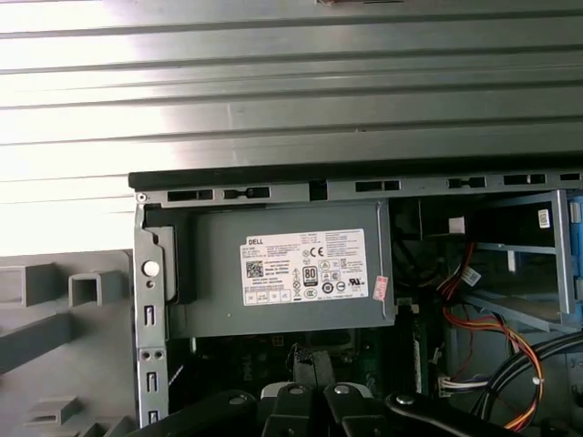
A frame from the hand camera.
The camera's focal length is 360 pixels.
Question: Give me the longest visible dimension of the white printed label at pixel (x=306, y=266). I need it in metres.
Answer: Looks like 0.077 metres.

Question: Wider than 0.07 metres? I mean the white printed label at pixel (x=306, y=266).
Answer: no

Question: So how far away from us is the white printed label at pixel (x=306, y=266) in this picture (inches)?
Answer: Approximately 8.8 inches.

